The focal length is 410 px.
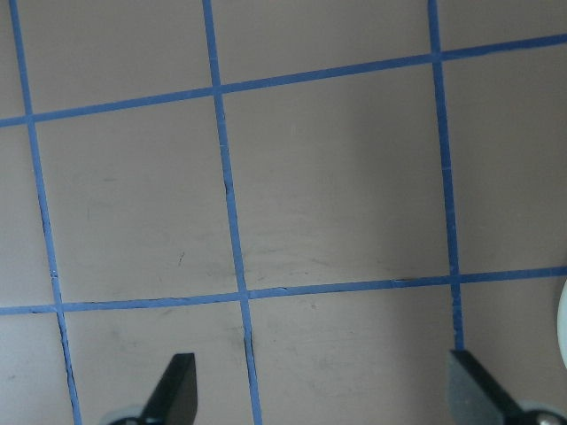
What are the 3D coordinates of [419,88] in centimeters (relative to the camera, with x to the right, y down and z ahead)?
(14.0, -13.0, 43.4)

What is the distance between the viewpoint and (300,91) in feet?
1.48

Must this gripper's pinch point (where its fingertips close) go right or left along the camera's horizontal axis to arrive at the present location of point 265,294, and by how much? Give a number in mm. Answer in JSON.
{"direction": "left", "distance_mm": 38}

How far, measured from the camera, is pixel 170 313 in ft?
1.63

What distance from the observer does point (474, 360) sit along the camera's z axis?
13.4 cm

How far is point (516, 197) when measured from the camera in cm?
43.1

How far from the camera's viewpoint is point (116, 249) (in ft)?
1.64

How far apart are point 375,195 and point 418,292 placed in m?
0.12

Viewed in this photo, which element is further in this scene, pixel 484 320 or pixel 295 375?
pixel 295 375

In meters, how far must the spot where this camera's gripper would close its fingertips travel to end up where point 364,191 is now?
0.31

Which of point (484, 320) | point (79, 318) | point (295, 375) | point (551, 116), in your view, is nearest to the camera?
point (551, 116)

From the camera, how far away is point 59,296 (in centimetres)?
51.6

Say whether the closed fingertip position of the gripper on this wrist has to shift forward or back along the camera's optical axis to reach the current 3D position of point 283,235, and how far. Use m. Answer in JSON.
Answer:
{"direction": "forward", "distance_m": 0.309}

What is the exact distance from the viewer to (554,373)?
443mm

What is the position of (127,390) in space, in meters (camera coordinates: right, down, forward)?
(-0.202, 0.225, 0.515)

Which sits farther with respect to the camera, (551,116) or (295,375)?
(295,375)

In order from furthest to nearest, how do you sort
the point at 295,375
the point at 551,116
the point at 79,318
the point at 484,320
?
the point at 79,318 > the point at 295,375 > the point at 484,320 > the point at 551,116

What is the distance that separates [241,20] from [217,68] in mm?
58

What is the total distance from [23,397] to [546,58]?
743mm

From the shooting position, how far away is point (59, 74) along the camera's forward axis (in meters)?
0.49

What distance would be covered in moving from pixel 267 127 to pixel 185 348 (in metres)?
0.28

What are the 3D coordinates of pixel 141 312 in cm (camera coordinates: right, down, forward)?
(-17.9, 12.4, 50.2)

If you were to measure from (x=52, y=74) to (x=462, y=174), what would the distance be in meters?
0.49

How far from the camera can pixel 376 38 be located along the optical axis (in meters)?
0.43

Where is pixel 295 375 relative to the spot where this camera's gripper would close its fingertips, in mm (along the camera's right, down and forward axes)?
(-2, 135, 323)

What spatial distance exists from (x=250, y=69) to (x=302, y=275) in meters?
0.24
